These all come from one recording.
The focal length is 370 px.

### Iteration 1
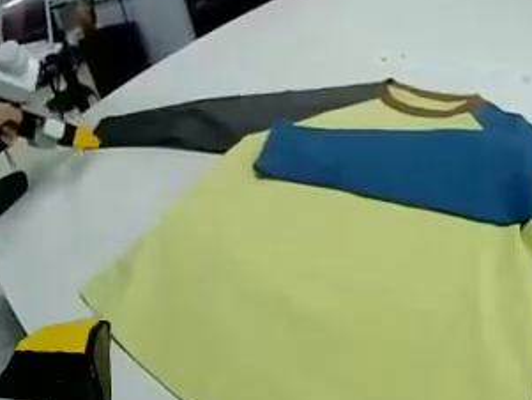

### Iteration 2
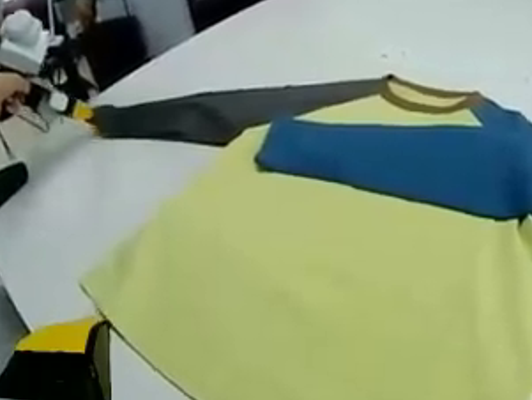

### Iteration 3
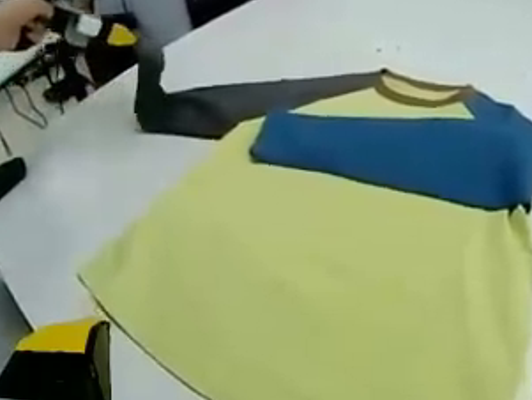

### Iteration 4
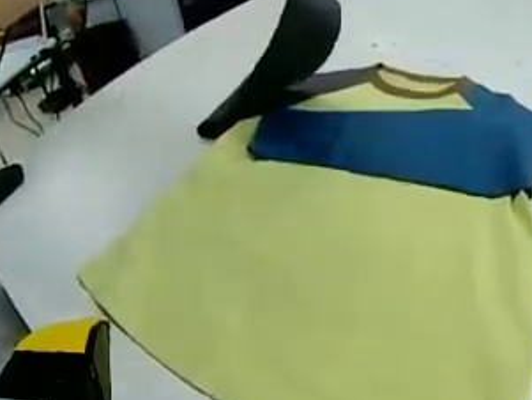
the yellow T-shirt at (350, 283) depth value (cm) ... 25.8
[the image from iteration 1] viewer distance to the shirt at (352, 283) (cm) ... 27.0
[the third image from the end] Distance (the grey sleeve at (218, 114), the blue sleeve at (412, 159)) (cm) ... 26.4
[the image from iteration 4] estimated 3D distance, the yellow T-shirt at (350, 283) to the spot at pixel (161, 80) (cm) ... 52.1
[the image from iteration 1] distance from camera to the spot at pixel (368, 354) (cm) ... 22.7
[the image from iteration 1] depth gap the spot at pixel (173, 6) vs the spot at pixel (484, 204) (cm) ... 171.6
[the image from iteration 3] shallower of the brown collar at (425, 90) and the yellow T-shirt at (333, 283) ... yellow T-shirt
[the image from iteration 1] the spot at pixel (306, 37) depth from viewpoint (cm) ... 66.8
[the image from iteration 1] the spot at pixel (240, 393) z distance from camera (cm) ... 22.8
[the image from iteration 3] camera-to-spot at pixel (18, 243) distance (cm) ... 38.6
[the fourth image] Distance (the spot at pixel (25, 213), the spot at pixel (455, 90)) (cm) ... 57.4
